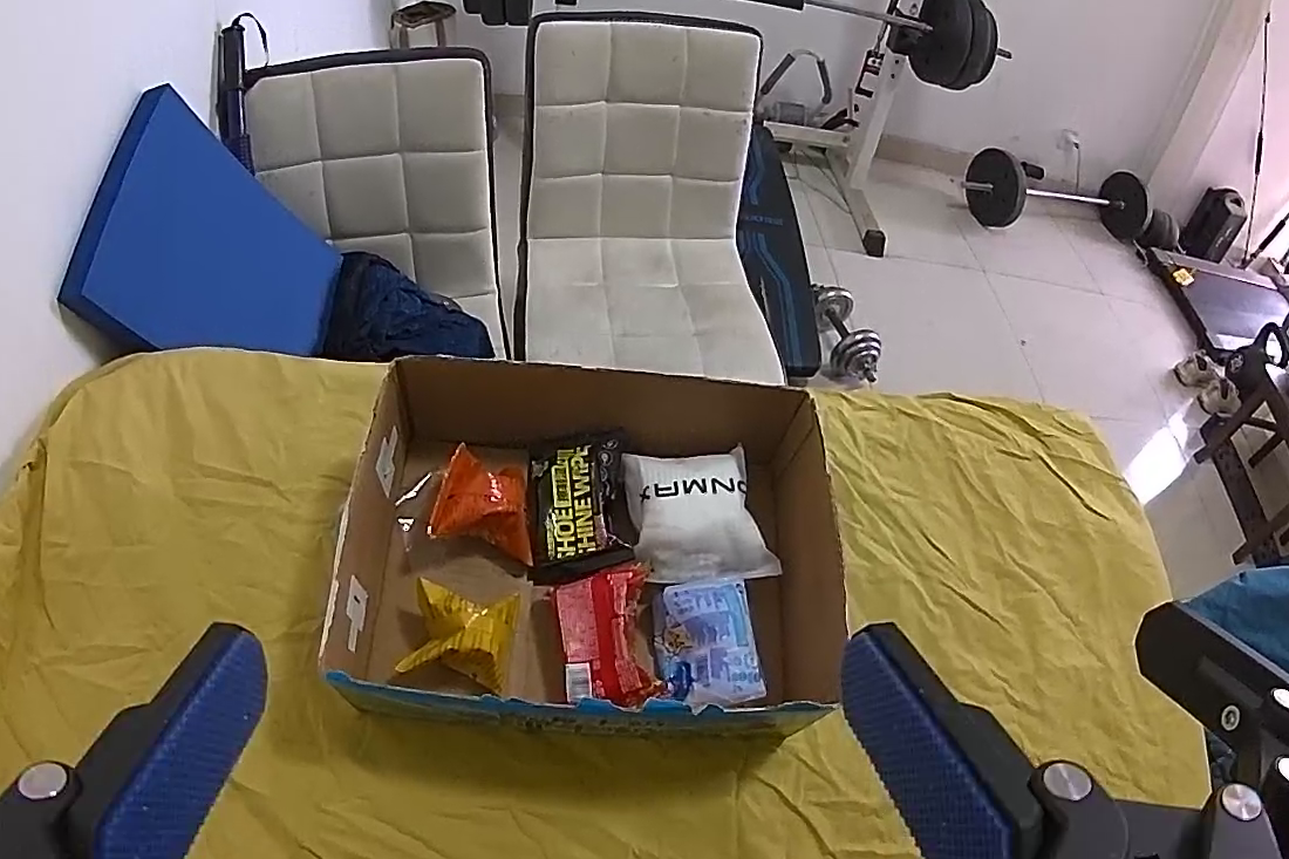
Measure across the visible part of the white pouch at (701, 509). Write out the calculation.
Actual span: about 9.7 cm
Edge pixels: (698, 456), (706, 578)
Span in pixels = sqrt((706 - 698)^2 + (578 - 456)^2) = 122 px
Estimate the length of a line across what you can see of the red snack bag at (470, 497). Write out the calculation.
Actual span: about 7.2 cm
Edge pixels: (438, 487), (525, 514)
Span in pixels = sqrt((525 - 438)^2 + (514 - 487)^2) = 91 px
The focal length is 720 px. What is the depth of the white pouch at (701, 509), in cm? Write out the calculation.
Depth = focal length * actual span / span in pixels = 720 * 9.7 / 122 = 57.2 cm
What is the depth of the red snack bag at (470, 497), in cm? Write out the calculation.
Depth = focal length * actual span / span in pixels = 720 * 7.2 / 91 = 57.0 cm
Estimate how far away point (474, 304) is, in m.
1.20
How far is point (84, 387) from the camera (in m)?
0.61
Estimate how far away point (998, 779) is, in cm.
6.7
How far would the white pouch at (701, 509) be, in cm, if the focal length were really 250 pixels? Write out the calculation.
Depth = focal length * actual span / span in pixels = 250 * 9.7 / 122 = 19.9 cm
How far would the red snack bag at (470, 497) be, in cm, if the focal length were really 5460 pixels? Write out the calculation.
Depth = focal length * actual span / span in pixels = 5460 * 7.2 / 91 = 432.0 cm
